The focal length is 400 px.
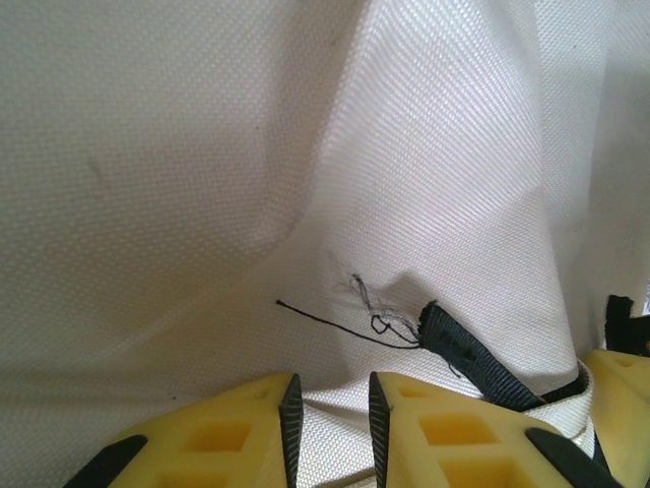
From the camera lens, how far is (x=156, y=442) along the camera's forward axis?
0.203 feet

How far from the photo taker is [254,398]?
7.7 centimetres

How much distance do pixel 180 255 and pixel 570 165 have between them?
4.81 inches

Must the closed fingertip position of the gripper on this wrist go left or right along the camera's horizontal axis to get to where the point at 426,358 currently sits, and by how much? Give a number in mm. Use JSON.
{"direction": "right", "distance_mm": 25}

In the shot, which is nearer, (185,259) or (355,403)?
(185,259)

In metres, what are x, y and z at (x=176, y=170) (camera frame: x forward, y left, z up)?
(0.071, 0.027, 0.013)

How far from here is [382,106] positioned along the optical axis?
85 millimetres

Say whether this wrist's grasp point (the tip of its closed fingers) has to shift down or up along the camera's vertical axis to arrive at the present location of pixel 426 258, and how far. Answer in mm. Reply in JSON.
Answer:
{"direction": "up", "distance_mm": 31}

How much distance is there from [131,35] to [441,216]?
0.247ft

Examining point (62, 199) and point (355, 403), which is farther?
point (355, 403)

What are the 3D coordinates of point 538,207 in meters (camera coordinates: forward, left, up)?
(0.110, -0.059, 0.010)

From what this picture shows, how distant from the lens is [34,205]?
0.062m

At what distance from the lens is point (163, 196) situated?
70 mm

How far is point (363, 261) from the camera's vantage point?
0.310 ft

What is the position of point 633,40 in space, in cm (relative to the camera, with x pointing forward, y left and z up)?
(13.4, -10.4, 7.0)

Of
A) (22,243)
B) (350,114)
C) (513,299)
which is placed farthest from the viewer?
(513,299)

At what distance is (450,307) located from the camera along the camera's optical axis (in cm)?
10.5

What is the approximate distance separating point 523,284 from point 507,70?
5.7 cm

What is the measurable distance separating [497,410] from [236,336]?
0.173ft

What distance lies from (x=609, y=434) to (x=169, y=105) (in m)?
0.148

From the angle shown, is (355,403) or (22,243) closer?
(22,243)

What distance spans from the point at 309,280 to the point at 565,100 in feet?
0.330

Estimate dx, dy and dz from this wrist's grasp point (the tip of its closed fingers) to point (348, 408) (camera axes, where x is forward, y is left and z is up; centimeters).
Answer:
(0.4, -0.3, -0.6)

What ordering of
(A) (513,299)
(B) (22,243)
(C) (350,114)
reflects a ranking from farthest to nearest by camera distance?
(A) (513,299) → (C) (350,114) → (B) (22,243)

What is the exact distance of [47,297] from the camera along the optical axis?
0.065 m

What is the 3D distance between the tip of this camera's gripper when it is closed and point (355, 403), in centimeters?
0.9

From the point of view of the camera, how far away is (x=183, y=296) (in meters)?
0.076
